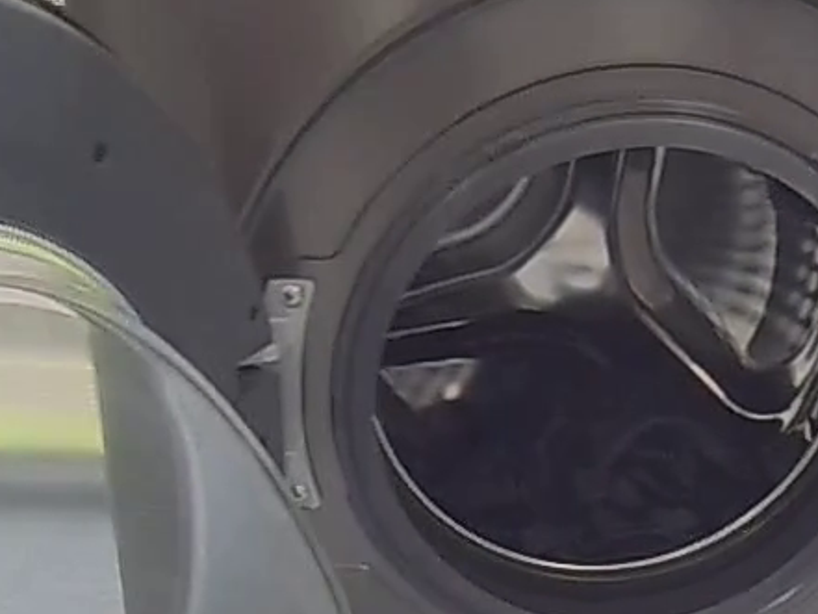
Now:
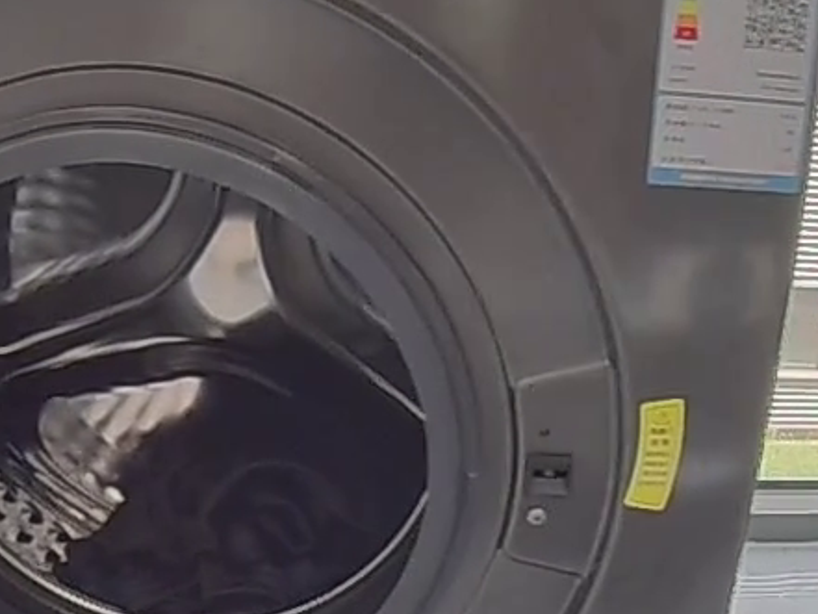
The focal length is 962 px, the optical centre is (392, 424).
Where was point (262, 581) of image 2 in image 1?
[653, 525]
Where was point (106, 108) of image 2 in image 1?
[676, 101]
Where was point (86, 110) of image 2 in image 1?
[659, 101]
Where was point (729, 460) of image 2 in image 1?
out of view
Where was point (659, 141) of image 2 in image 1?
out of view
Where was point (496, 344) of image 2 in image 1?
out of view
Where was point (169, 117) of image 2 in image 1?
[729, 114]
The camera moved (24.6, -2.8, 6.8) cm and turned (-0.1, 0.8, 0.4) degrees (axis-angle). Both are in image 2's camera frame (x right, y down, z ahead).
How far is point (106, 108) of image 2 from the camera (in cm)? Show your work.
Same point in image 1: (676, 101)
Lens distortion: too large to triangulate
Depth ≈ 37.3 cm
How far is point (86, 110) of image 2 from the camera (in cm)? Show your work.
Same point in image 1: (659, 101)
Lens distortion: too large to triangulate
Depth ≈ 37.3 cm
